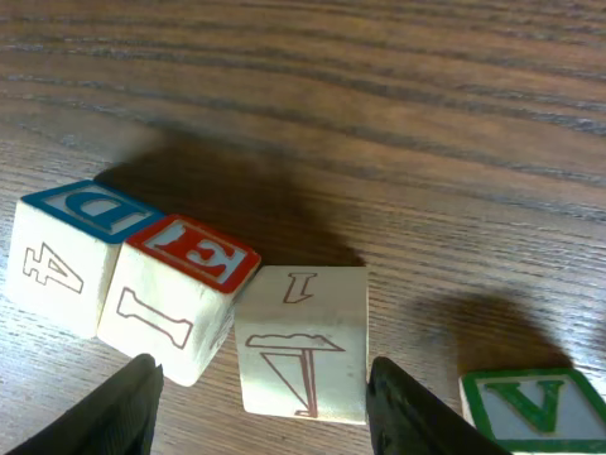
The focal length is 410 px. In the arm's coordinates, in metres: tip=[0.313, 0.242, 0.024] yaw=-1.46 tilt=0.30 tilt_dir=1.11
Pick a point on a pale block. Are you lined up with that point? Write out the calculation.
Pale block: pixel (302, 340)
Spot straight below the gripper: (265, 366)
Error right in the picture: about 0.008 m
Error up in the picture: about 0.007 m
Picture right, in the arm's axes = (cos(yaw), sin(yaw)) = (cos(-1.46), sin(-1.46)) = (0.111, -0.994)
Picture up, in the arm's axes = (-sin(yaw), cos(yaw)) = (0.994, 0.111)
Move = error right * picture right + error up * picture up = 0.008 * (0.111, -0.994) + 0.007 * (0.994, 0.111) = (0.008, -0.007) m
New position = tip + move = (0.313, 0.242) + (0.008, -0.007) = (0.321, 0.235) m
Length of the move = sqrt(0.008^2 + (-0.007)^2) = 0.011 m
Lined up (within 0.02 m)? 0.011 < 0.02, so yes
